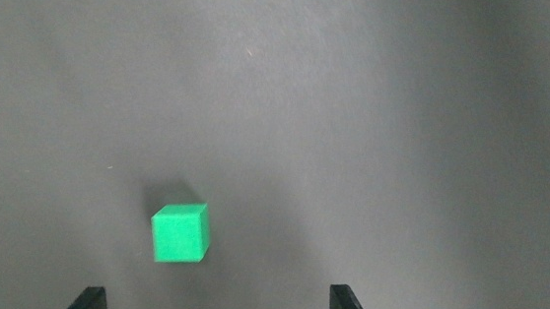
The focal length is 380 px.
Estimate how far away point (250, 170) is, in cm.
30.2
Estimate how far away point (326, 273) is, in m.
0.308
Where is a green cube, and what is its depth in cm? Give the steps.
Position in the image: (181, 232)
Edges: (179, 204), (181, 262)
Size in pixels = √((181 − 179)² + (262 − 204)²) = 58 px
Real size ≈ 4.5 cm
Depth = focal length × real size ÷ size in pixels = 380 × 4.5 ÷ 58 = 29.5 cm
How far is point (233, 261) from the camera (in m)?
0.312
